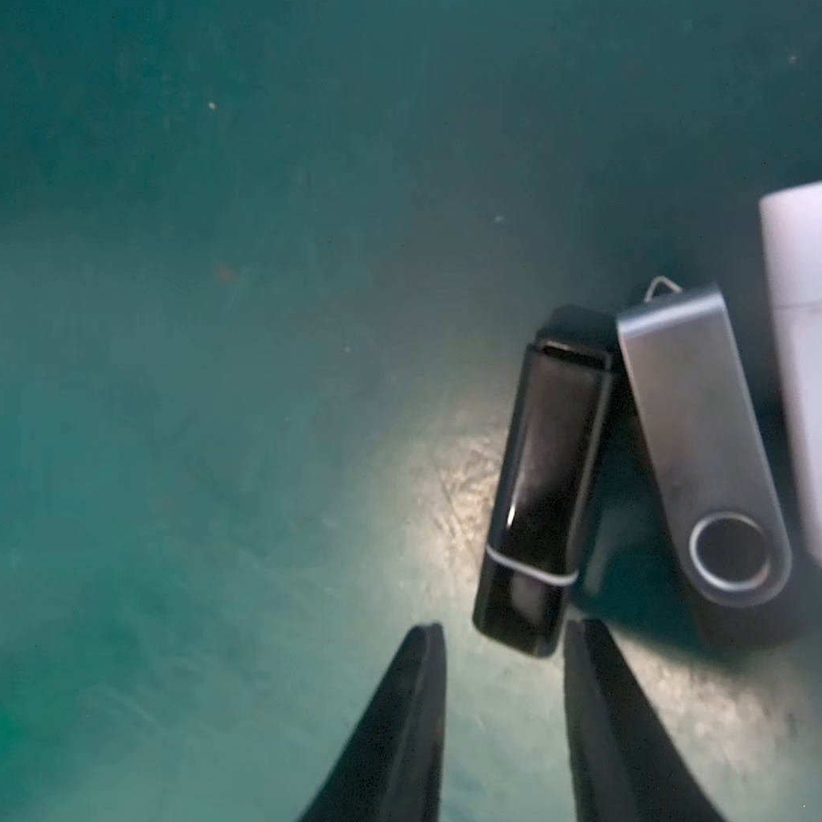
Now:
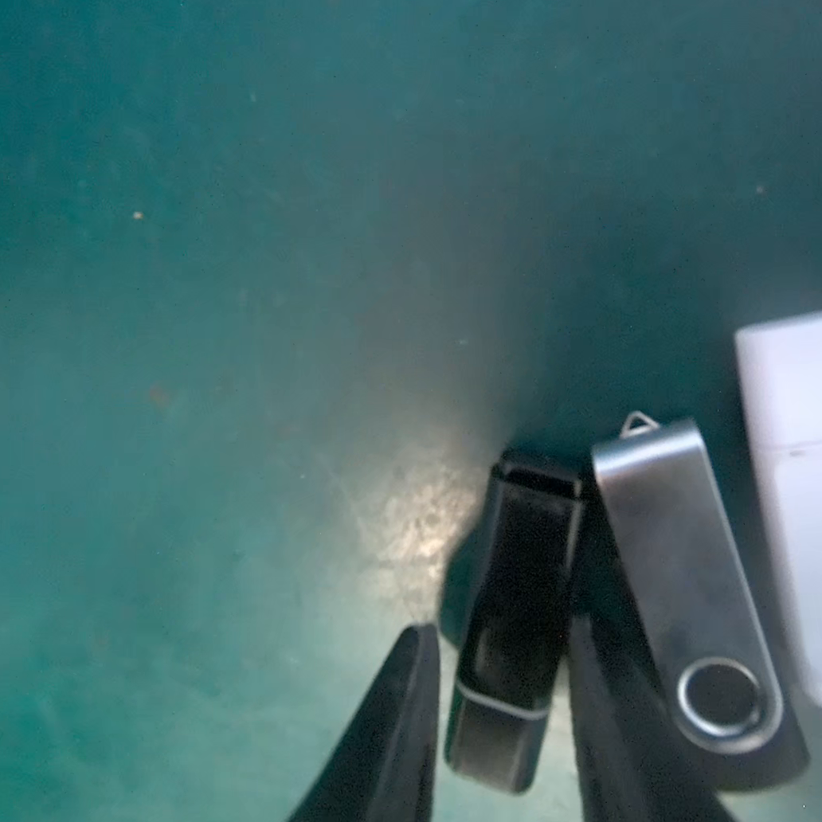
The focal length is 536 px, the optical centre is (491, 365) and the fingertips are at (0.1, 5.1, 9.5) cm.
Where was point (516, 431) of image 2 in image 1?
[552, 309]
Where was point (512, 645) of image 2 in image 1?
[538, 513]
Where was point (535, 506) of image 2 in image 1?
[567, 377]
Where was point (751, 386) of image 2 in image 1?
[773, 248]
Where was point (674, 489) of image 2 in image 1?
[693, 346]
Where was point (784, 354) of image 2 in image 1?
[808, 213]
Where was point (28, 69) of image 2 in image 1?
out of view
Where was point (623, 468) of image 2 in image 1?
[644, 329]
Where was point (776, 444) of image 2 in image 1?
[795, 302]
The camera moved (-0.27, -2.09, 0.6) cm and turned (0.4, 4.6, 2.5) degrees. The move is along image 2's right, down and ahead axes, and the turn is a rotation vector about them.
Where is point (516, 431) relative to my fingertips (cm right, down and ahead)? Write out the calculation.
Match in image 1: (552, 309)
Lens distortion: small
Corrected for the turn = (552, 309) rotated by (-0.4, -4.6, -2.5) degrees = (506, 311)
Parallax in y = 311 − 431 = -120 px
Pixels from centre = 311 − 365 = -54 px
Depth = (focal length × move down − pixels from centre × move ahead) ÷ parallax = (536 × (-2.09) − (-54) × 0.6) ÷ (-120) = (-1120.24 − (-32.4)) ÷ (-120) = -1087.84 ÷ (-120) = 9.1 cm
Right of the camera = (x − centre x) × depth ÷ focal length = (516 − 491) × 9.1 ÷ 536 = 0.4 cm
Down from the camera = (y − centre y) × depth ÷ focal length = (431 − 365) × 9.1 ÷ 536 = 1.1 cm
From the fingertips = (right, down, depth) − fingertips = (0.4, 1.1, 9.1) − (0.1, 5.1, 9.5) = (0.3, -4.0, -0.4) cm
Is that point where the fingertips would close? no
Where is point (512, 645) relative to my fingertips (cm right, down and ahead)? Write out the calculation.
Match in image 1: (538, 513)
Lens distortion: small
Corrected for the turn = (538, 513) rotated by (-0.4, -4.6, -2.5) degrees = (501, 515)
Parallax in y = 515 − 645 = -130 px
Pixels from centre = 515 − 365 = 150 px
Depth = (focal length × move down − pixels from centre × move ahead) ÷ parallax = (536 × (-2.09) − 150 × 0.6) ÷ (-130) = (-1120.24 − 90) ÷ (-130) = -1210.24 ÷ (-130) = 9.3 cm
Right of the camera ≈ 0.4 cm
Down from the camera ≈ 4.5 cm
From the fingertips = (right, down, depth) − fingertips = (0.4, 4.5, 9.3) − (0.1, 5.1, 9.5) = (0.3, -0.6, -0.2) cm
Is that point where the fingertips would close? yes
